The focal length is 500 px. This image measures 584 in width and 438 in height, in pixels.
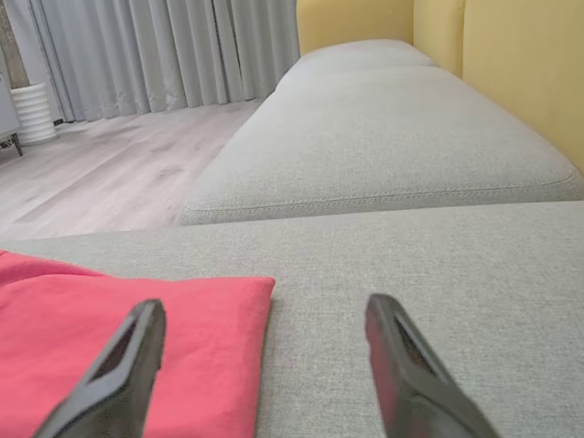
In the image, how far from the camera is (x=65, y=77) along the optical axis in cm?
384.2

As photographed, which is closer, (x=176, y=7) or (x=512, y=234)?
(x=512, y=234)

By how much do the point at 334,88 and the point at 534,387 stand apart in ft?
3.567

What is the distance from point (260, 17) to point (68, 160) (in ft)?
5.608

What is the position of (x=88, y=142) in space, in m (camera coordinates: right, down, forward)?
(-1.257, -0.475, 3.058)

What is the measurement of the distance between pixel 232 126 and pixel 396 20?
1.020m

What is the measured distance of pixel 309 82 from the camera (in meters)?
1.460

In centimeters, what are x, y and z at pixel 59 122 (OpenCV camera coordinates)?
(-185.5, -77.4, 394.3)

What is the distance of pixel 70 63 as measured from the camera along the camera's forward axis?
3802mm

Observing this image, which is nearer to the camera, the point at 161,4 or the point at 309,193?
the point at 309,193

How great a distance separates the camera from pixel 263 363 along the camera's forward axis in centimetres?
26.6

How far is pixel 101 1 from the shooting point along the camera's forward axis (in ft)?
11.918

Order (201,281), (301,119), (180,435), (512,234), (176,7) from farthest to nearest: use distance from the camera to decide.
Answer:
(176,7) > (301,119) > (512,234) > (201,281) > (180,435)

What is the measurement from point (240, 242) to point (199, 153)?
2052mm

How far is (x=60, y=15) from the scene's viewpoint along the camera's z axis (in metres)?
3.683

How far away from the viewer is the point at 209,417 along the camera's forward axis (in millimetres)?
213

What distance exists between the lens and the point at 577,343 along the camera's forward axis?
259 millimetres

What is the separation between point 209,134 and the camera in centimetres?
280.4

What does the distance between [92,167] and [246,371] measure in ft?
7.961

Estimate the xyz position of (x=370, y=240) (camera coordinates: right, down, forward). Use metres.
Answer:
(0.062, 0.018, 0.402)

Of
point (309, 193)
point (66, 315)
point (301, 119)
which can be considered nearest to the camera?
point (66, 315)

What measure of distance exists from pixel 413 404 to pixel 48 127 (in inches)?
144.19

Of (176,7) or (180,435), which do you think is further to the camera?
(176,7)
